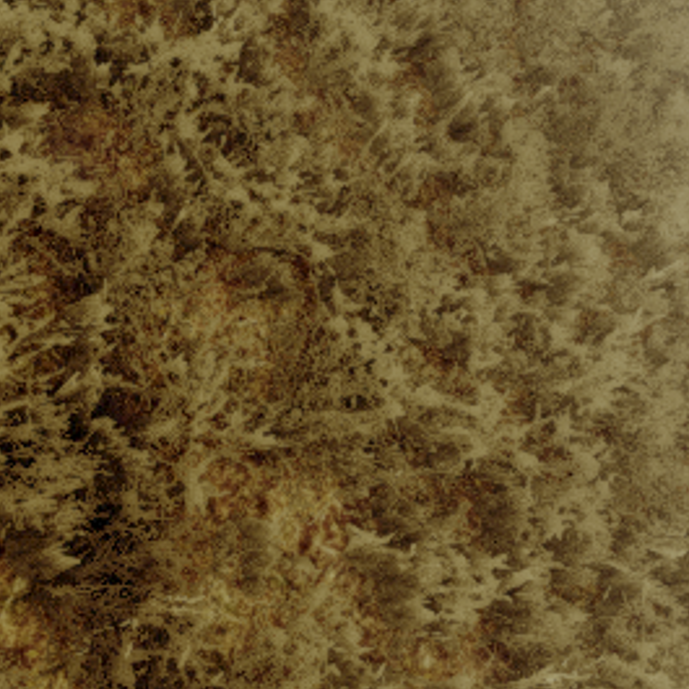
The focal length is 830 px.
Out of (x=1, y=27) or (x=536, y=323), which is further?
(x=536, y=323)

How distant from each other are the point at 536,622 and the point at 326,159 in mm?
2226

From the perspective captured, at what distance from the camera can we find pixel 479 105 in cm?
481

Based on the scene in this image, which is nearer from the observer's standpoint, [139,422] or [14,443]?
[14,443]

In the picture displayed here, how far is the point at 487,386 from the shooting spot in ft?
12.2

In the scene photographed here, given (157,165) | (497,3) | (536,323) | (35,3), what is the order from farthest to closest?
(497,3), (536,323), (157,165), (35,3)

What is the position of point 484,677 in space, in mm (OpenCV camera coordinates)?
(618, 1429, 4057)

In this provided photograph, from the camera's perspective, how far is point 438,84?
4678mm

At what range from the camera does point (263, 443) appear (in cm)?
314

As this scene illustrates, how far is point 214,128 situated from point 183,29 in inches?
23.9

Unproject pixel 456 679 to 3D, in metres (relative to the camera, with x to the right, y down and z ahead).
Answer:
(0.45, 1.32, 3.71)

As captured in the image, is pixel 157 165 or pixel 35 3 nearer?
pixel 35 3

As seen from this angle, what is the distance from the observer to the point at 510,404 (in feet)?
14.9

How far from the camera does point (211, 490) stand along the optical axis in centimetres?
320

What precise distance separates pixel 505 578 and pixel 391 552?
687mm

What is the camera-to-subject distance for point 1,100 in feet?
10.6

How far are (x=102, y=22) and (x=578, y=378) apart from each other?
2.91 m

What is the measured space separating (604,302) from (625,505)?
4.18ft

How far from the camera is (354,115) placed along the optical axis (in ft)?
14.0

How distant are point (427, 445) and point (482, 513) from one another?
0.44m

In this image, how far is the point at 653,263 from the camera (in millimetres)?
5421

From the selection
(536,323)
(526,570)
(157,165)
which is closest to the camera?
(157,165)

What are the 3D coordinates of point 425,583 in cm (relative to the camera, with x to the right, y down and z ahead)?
(31, 91, 355)
